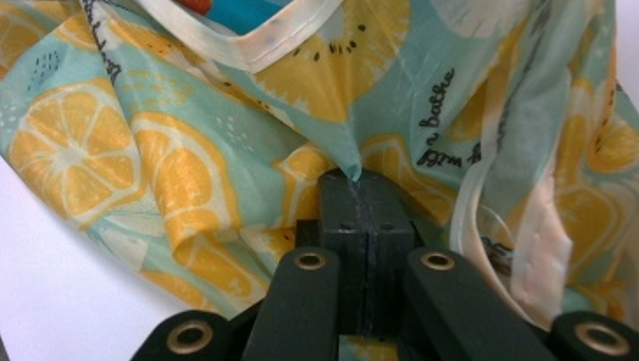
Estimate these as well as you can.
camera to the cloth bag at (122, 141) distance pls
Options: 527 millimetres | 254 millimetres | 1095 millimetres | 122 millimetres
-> 122 millimetres
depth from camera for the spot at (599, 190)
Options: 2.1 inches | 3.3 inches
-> 3.3 inches
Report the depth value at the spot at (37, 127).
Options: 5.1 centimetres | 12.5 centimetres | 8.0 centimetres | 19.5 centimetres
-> 12.5 centimetres
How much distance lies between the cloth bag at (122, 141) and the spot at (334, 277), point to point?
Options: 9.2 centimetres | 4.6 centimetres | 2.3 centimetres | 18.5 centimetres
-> 9.2 centimetres
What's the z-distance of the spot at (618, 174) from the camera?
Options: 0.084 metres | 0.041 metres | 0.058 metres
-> 0.084 metres
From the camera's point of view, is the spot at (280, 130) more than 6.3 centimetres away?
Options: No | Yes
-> Yes
